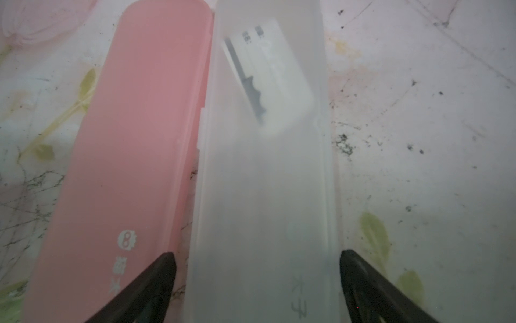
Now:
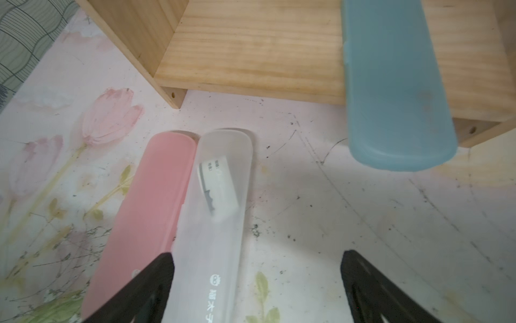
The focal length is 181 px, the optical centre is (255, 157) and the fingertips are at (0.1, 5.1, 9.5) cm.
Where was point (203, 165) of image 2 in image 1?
[232, 38]
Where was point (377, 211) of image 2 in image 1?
out of view
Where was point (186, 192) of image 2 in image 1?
[207, 85]
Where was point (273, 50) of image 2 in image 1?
out of view
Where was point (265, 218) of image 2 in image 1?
[358, 122]
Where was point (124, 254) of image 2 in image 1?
[100, 206]
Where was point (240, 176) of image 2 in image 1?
[309, 49]
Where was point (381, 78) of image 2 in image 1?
out of view
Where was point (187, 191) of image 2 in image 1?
[208, 84]
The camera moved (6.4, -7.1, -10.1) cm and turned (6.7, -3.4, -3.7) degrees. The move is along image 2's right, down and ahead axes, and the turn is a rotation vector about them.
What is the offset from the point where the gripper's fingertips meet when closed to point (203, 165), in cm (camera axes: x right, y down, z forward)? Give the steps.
In image 1: (232, 38)
Lens distortion: small
Without the rotation = (232, 38) rotated by (-6.7, 3.4, 3.7) degrees = (251, 66)
Shift in y = 66 − 165 = -99 px
Pixels from centre = 66 − 157 = -91 px
Depth = (focal length × move down − pixels from centre × move ahead) ÷ shift = (181 × (-7.1) − (-91) × (-10.1)) ÷ (-99) = (-1285.1 − 919.1) ÷ (-99) = -2204.2 ÷ (-99) = 22.3 cm
Right of the camera ≈ -6.4 cm
Down from the camera ≈ 0.8 cm
Offset = (right, down, depth) − fingertips = (-6.4, 0.8, 22.3) − (0.1, 5.1, 9.5) = (-6.5, -4.3, 12.8) cm
Between the fingers? no
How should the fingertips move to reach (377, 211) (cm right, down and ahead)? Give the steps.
In image 1: out of view, so can't triangulate
Estimated depth ≈ 20.2 cm
Right of the camera ≈ 13.7 cm
Down from the camera ≈ 5.7 cm
Offset = (right, down, depth) − fingertips = (13.7, 5.7, 20.2) − (0.1, 5.1, 9.5) = (13.6, 0.6, 10.7) cm
Between the fingers? no
